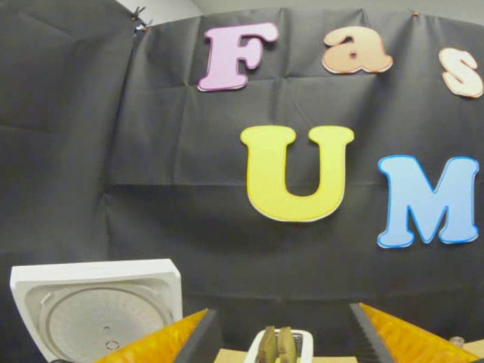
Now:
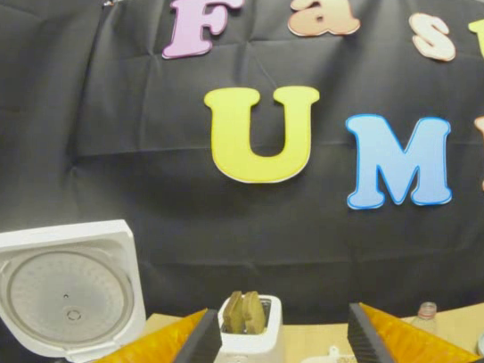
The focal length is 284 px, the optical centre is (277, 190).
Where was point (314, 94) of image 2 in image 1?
[348, 134]
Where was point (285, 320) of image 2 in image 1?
[315, 353]
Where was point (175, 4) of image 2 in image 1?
[209, 34]
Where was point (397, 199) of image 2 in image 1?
[426, 238]
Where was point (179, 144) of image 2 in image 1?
[215, 180]
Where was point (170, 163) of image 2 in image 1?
[205, 198]
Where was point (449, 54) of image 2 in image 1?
[478, 91]
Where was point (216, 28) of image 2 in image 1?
[251, 62]
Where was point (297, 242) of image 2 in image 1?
[328, 278]
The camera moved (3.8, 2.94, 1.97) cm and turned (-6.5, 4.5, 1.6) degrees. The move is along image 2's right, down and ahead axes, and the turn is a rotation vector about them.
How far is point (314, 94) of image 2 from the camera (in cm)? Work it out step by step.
Same point in image 1: (348, 134)
Lens distortion: too large to triangulate
Depth by eye ≈ 82.7 cm
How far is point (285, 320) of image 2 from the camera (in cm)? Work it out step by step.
Same point in image 1: (315, 353)
Lens distortion: too large to triangulate
Depth by eye ≈ 86.5 cm
